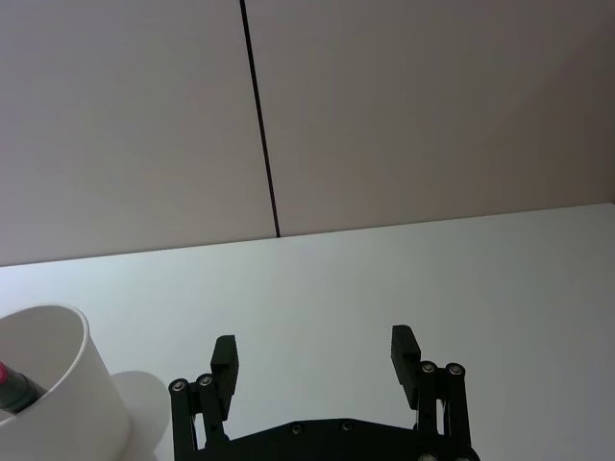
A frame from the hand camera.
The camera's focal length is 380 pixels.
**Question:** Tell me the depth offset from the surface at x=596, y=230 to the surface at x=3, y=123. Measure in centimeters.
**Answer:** -7.9cm

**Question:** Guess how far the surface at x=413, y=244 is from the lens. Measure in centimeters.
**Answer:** 48.9cm

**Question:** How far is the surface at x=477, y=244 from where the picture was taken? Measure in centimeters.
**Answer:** 48.2cm

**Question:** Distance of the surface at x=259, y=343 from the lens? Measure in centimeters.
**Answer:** 37.8cm

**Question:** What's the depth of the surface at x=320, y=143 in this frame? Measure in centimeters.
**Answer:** 45.8cm

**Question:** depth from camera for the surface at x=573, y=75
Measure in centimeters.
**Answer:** 43.2cm

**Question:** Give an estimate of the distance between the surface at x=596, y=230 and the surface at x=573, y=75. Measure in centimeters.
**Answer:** 20.1cm

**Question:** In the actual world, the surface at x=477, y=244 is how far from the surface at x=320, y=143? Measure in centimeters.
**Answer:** 23.7cm

